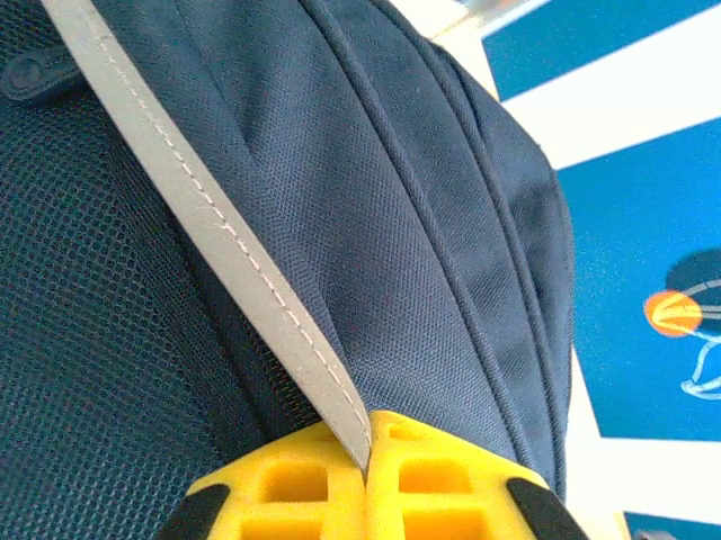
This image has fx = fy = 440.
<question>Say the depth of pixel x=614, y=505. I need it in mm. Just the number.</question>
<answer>700</answer>
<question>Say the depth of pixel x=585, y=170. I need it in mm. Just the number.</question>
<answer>589</answer>
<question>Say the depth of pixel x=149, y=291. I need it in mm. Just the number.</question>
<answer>88</answer>
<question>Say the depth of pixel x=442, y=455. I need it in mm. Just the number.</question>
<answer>71</answer>
